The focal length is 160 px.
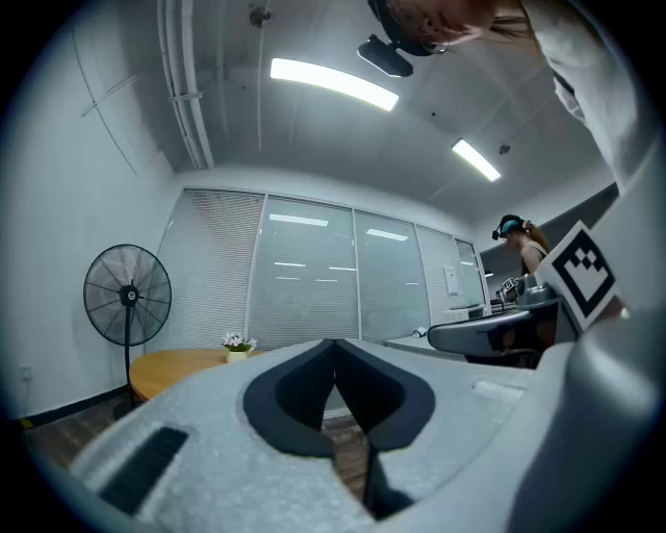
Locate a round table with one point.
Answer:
[176, 369]

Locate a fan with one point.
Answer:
(127,296)

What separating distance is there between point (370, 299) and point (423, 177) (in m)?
2.659

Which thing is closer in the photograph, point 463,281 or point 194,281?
point 194,281

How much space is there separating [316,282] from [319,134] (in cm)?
219.6

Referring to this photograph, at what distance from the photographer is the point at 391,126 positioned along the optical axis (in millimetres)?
1871

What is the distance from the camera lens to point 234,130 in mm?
1748

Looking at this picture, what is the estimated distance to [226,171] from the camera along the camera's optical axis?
1.638m

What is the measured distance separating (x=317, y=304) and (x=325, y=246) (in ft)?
2.117

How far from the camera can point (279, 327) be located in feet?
4.413

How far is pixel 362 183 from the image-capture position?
2280mm

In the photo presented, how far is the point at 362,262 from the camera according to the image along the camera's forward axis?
1833 mm

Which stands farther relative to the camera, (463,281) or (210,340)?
(463,281)

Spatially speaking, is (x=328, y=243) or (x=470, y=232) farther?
(x=470, y=232)

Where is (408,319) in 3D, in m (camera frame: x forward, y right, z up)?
(1.805, 0.946, -0.713)

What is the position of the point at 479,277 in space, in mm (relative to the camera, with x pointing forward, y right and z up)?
(2734, 3231, -331)

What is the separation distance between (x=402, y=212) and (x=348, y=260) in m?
1.368

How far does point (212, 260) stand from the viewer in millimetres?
1321

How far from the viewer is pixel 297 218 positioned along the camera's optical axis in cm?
175.4
